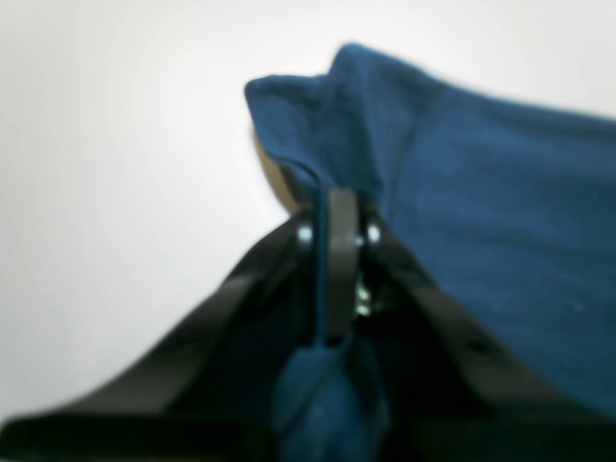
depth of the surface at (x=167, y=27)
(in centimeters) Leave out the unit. 17.4
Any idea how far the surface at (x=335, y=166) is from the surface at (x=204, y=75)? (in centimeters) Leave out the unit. 8.3
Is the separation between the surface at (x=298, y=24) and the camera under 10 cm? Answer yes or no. No.
